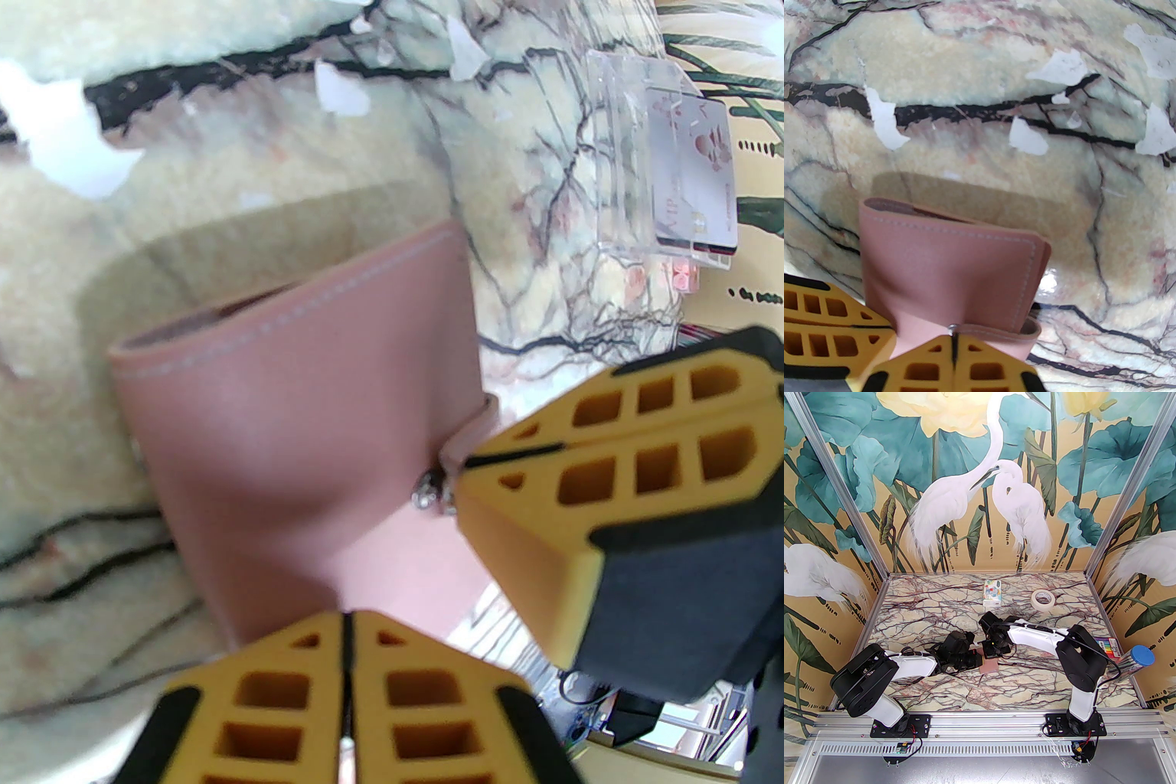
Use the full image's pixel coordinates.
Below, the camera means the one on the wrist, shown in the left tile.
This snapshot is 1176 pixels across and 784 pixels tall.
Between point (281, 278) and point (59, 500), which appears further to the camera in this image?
point (281, 278)

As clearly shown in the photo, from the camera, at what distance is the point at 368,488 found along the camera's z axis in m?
0.091

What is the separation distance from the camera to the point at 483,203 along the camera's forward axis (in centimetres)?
13.4

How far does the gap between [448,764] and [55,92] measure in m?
0.100

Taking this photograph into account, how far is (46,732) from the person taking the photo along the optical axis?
59 mm

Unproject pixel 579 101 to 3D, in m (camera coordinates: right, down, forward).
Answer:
(0.087, -0.128, 0.189)

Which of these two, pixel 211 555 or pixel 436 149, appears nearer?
pixel 211 555

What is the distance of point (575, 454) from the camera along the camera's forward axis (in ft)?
0.264

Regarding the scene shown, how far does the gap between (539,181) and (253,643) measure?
162 mm

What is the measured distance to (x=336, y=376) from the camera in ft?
0.258

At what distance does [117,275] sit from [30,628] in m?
0.058

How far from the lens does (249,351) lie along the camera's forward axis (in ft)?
0.214

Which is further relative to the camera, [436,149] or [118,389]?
[436,149]

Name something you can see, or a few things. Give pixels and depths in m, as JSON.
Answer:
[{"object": "credit cards", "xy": [696, 183], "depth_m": 0.220}]

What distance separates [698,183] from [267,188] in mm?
248

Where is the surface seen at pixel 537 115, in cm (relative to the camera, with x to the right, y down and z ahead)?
(5.4, -9.7, 15.6)

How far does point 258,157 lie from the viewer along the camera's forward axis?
0.078m

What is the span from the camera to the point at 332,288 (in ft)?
0.245
